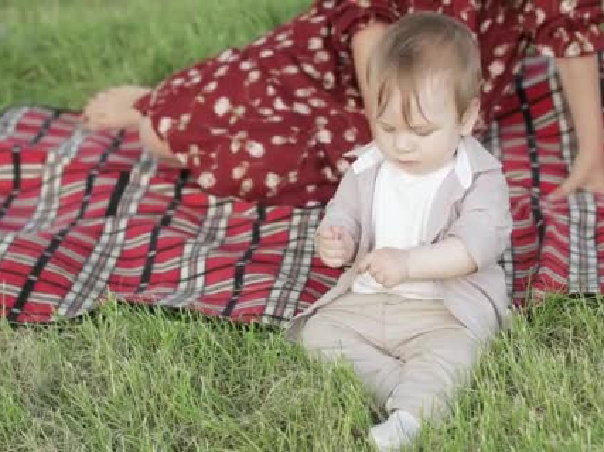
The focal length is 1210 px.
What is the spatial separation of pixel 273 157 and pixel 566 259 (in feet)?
2.80

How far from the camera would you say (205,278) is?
301cm

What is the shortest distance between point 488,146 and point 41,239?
1.33m

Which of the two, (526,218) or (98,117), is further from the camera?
(98,117)

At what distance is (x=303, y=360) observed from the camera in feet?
8.33

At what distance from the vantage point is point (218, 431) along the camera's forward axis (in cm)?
234

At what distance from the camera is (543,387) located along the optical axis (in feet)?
7.66

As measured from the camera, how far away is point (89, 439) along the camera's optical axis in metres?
2.37

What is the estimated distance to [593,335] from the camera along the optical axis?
2.54 meters

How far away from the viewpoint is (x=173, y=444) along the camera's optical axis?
233 centimetres

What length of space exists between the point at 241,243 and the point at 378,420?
0.96 meters

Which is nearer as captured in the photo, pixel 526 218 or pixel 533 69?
pixel 526 218

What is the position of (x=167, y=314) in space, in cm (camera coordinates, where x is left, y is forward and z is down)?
(31, 278, 20)

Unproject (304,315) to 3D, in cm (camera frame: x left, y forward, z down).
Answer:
(-1, 265, 20)

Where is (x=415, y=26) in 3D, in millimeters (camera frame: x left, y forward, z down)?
(-223, 2389, -395)

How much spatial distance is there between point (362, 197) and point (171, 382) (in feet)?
1.84

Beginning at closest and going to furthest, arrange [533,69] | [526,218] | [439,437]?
[439,437], [526,218], [533,69]

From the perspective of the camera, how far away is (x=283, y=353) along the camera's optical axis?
2600 millimetres

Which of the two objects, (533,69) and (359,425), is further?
(533,69)

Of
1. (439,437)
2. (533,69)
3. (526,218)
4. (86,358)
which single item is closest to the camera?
(439,437)

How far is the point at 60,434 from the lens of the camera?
243cm

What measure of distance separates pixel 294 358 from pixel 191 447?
0.34 meters

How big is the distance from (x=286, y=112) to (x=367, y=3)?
0.38 metres
